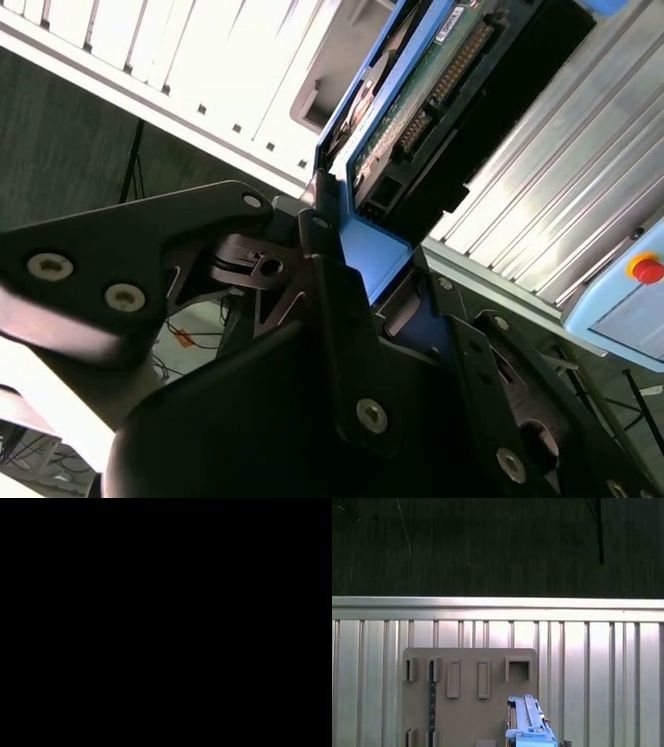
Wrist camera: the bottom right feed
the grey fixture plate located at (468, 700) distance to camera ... 0.4 m
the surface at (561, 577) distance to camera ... 1.3 m
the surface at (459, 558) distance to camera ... 1.3 m
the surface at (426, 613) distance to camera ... 0.5 m
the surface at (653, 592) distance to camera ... 1.2 m
